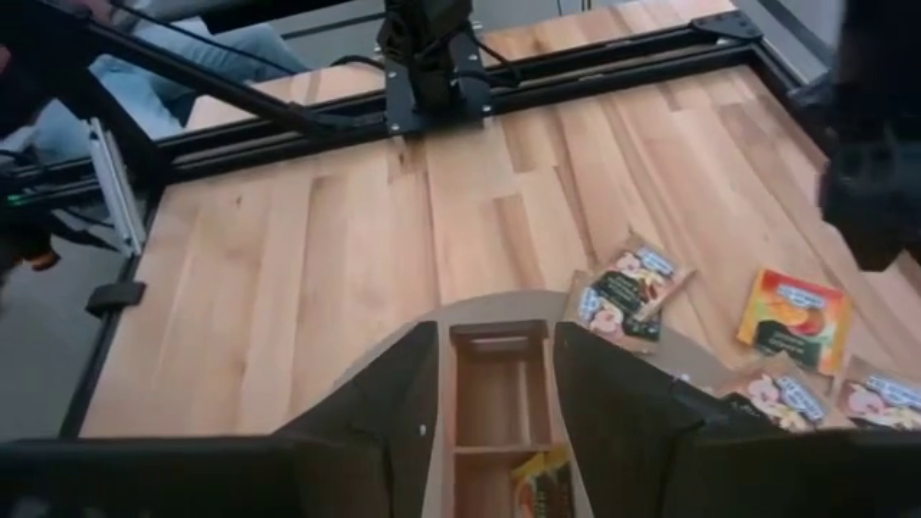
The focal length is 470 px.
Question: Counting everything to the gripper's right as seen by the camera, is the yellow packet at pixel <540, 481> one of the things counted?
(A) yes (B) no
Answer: A

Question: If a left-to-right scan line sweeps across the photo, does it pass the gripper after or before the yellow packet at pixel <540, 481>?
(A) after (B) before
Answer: B

